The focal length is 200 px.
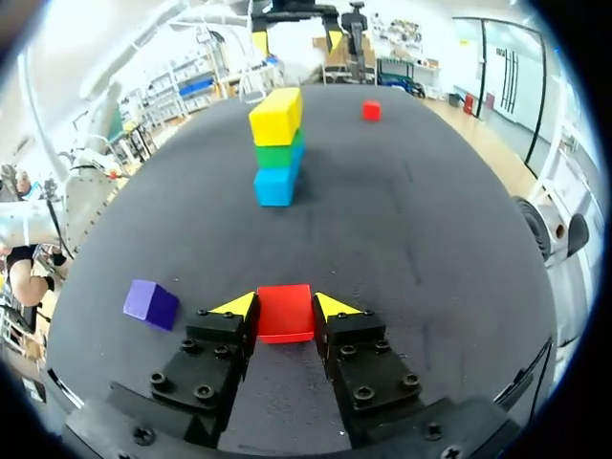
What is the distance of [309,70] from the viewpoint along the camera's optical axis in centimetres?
316.7

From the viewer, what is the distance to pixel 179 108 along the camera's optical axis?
3323 mm

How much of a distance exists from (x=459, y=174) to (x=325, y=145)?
0.622 feet

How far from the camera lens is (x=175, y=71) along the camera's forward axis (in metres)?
3.063

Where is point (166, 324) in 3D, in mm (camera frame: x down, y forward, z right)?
(77, 116, -94)

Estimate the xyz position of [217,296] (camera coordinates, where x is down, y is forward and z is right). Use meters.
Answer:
(0.056, 0.136, -0.056)

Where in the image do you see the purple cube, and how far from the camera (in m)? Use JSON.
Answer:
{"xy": [151, 303], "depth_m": 0.106}

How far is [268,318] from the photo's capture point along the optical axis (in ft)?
0.307

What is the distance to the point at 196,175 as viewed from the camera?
25.8 cm

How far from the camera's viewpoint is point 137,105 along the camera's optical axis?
3.165ft

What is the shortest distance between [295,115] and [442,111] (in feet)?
12.621

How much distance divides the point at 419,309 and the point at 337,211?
10.7 cm

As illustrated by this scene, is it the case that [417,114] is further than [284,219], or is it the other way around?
[417,114]

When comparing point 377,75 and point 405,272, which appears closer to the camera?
point 405,272

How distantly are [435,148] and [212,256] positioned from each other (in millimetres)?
324

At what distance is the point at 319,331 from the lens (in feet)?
0.271

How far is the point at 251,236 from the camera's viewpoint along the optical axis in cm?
17.1
